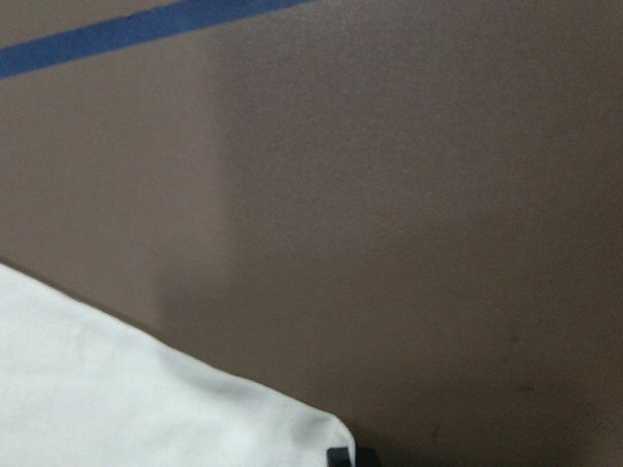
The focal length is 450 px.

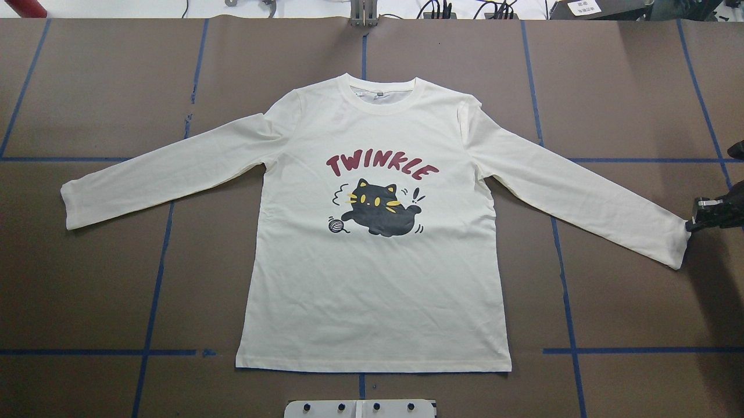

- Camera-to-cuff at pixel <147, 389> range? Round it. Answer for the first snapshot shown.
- roughly 16 cm
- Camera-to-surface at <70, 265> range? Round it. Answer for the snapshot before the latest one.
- roughly 17 cm
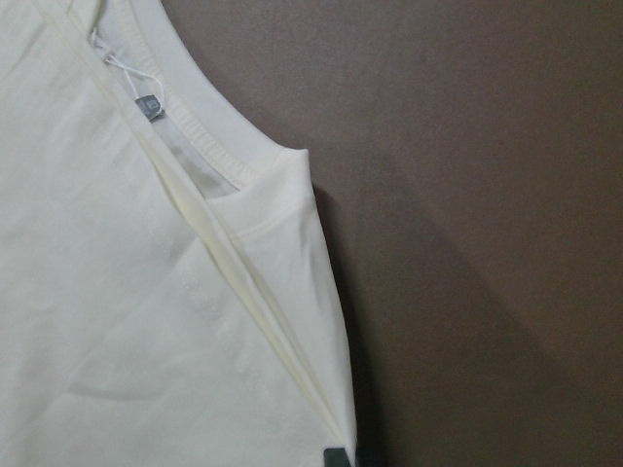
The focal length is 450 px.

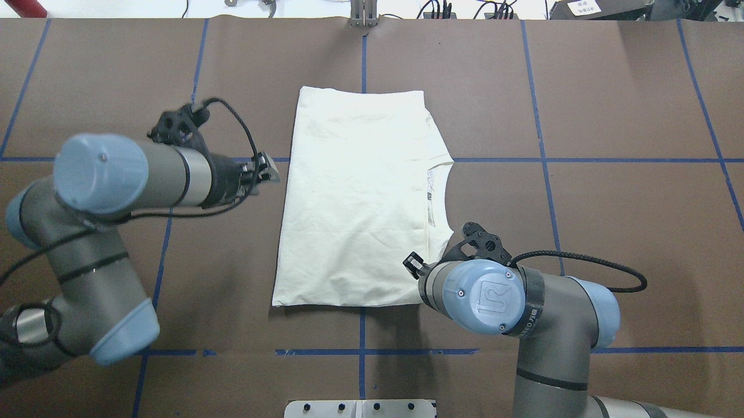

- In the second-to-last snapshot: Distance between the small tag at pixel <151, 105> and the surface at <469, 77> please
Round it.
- roughly 16 cm
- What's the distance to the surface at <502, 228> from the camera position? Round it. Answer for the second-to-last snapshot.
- roughly 19 cm
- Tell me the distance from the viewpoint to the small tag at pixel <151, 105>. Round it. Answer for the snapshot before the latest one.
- roughly 24 cm
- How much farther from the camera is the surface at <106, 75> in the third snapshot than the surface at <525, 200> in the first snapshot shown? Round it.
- 10 cm
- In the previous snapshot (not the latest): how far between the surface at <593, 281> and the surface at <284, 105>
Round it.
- roughly 16 cm
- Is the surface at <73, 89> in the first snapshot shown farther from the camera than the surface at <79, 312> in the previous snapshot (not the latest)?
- no
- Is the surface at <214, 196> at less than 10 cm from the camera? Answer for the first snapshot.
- no
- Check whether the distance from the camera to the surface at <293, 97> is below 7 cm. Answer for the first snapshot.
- no
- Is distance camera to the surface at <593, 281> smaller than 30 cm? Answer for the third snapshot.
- yes
